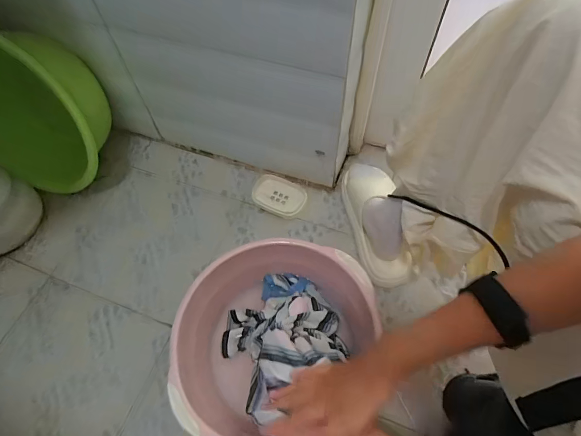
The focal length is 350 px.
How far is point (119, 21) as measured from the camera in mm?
593

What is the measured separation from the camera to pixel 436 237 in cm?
48.9

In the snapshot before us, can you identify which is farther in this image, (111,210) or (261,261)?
(111,210)

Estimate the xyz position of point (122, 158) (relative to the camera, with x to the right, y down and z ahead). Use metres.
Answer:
(-0.410, -0.146, 0.846)

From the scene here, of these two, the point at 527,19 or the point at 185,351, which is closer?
the point at 527,19

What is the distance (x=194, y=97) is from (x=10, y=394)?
62.2 centimetres

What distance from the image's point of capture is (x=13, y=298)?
68.3cm

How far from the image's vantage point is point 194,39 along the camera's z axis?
572 mm

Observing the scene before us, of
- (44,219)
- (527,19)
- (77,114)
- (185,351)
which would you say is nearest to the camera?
(527,19)

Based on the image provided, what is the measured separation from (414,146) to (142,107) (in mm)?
613

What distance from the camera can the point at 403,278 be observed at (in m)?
0.648

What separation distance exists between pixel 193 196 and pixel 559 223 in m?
0.661

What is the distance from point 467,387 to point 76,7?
899mm

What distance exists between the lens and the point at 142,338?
641 millimetres

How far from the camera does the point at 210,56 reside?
589 mm

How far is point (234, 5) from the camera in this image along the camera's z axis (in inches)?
19.43

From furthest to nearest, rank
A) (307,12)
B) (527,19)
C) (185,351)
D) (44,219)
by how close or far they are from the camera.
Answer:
(44,219), (185,351), (307,12), (527,19)

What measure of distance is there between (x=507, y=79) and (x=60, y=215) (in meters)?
0.858

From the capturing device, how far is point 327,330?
0.567 metres

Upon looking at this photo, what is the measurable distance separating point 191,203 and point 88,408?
0.423 metres

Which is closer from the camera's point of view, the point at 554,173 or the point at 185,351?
the point at 554,173

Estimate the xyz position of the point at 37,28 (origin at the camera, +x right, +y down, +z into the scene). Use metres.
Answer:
(-0.481, -0.360, 0.660)

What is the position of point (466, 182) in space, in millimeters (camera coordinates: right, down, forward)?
(211, -43, 419)
